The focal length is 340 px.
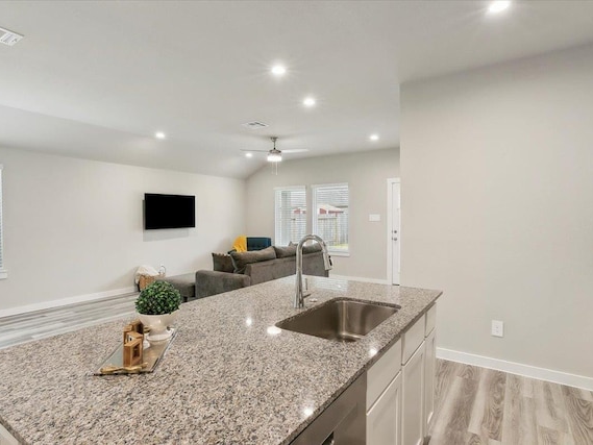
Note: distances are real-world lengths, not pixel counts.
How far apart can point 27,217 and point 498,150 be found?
5.97 metres

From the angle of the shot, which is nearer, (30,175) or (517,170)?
(517,170)

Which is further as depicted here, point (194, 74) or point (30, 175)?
point (30, 175)

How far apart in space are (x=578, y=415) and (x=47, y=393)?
3.08 m

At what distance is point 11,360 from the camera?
1127 mm

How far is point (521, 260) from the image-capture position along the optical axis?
2.88 meters

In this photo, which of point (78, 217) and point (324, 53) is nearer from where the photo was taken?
point (324, 53)

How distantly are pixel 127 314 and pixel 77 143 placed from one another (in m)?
2.67

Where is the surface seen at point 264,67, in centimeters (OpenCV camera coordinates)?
(-29, -138, 296)

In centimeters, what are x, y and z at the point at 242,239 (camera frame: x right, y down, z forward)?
(-129, 40, 795)

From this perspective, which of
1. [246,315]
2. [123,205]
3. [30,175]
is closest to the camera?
[246,315]

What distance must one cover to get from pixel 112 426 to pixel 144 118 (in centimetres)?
437

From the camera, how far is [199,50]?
264 cm

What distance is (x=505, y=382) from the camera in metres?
2.76

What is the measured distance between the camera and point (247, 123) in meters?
4.77

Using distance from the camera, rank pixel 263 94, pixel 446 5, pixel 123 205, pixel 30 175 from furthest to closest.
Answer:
pixel 123 205, pixel 30 175, pixel 263 94, pixel 446 5

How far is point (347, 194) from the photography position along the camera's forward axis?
279 inches

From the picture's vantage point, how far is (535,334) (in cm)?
285

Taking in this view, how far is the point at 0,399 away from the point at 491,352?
3.38 m

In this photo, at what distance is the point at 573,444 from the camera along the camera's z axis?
2.03m

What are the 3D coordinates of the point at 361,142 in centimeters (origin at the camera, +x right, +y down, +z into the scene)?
(115, -144, 603)

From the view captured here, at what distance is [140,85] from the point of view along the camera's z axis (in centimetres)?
331

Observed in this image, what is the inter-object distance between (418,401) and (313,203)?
590 cm
